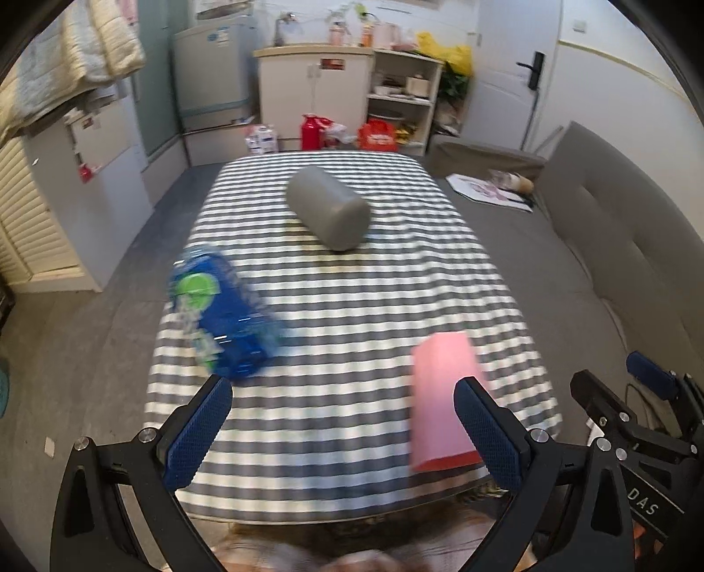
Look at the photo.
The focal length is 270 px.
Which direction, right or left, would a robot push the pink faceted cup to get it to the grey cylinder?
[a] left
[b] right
[a] left
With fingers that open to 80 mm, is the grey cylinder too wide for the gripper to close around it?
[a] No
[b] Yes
[a] No
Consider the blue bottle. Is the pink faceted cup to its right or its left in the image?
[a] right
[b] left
[a] right
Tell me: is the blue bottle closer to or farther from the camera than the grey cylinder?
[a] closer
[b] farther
[a] closer
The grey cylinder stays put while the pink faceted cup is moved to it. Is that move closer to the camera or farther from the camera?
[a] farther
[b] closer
[a] farther
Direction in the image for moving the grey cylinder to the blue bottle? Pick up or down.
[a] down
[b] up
[a] down
